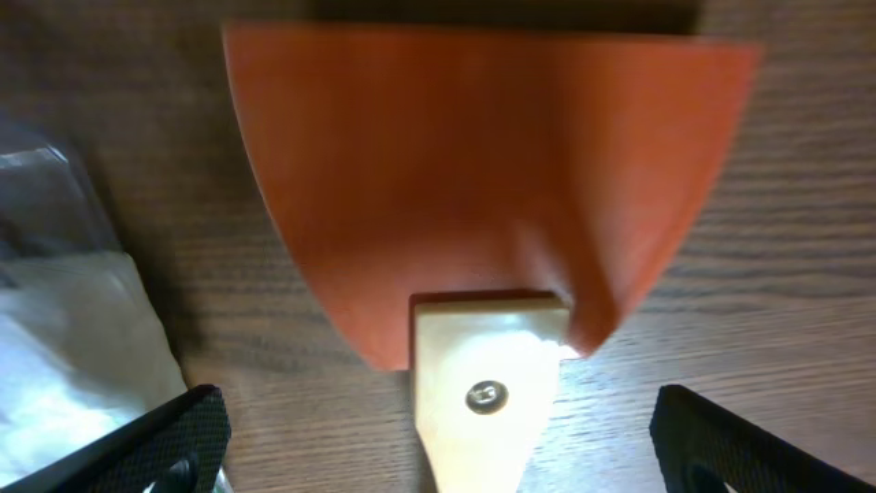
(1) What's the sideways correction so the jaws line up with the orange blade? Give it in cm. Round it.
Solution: 1cm right
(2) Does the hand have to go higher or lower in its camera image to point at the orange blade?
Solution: Up
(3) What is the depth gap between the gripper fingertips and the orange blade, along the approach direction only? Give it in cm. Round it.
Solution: Around 1cm
